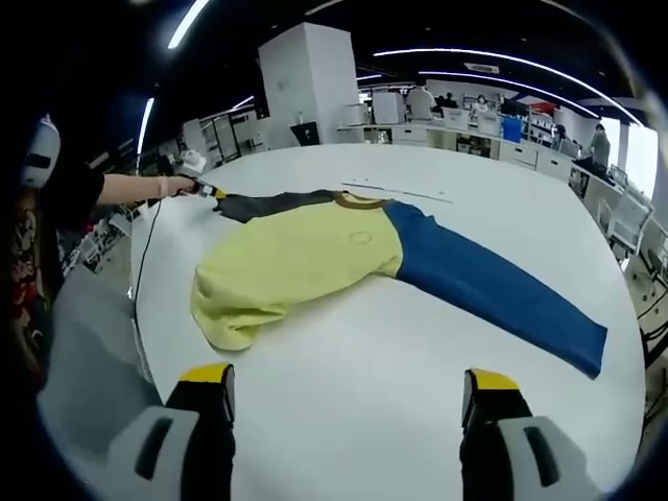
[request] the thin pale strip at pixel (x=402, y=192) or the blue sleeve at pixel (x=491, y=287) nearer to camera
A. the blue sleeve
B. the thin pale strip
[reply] A.
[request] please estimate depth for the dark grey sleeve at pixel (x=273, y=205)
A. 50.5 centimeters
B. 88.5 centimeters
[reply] A.
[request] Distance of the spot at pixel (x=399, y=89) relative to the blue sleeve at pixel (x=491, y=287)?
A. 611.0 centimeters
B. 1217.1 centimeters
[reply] A.
